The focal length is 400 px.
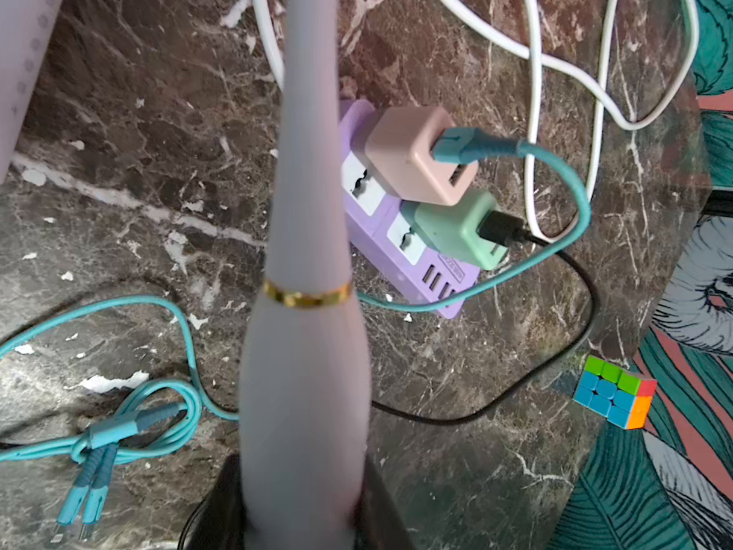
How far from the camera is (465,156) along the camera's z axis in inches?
6.36

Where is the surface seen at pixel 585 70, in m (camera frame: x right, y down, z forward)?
(0.193, -0.173, 0.391)

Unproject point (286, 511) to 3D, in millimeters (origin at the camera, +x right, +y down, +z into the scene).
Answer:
(-14, 36, 68)

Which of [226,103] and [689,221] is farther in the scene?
[689,221]

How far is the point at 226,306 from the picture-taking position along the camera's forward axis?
21.2 centimetres

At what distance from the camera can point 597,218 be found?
478 mm

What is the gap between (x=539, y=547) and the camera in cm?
59.7

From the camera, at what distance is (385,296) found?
0.955 ft

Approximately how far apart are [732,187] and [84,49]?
909 millimetres

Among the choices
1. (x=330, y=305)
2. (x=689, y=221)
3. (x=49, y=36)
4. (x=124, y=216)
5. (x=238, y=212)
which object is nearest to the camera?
(x=330, y=305)

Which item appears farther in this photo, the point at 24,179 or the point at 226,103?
the point at 226,103

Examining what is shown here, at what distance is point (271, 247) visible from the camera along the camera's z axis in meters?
0.062

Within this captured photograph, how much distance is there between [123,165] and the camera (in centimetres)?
16.1

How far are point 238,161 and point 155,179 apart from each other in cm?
4.3

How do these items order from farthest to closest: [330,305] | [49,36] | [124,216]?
[124,216] → [49,36] → [330,305]

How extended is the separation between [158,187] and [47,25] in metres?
0.070

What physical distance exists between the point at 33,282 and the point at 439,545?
417mm

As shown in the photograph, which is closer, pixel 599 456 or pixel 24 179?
pixel 24 179

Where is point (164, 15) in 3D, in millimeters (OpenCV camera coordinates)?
(-87, -106, 157)

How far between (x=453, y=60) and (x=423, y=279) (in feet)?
0.463

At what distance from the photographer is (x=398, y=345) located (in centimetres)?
31.3

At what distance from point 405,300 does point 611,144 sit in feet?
1.004

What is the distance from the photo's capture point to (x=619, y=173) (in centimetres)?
48.7
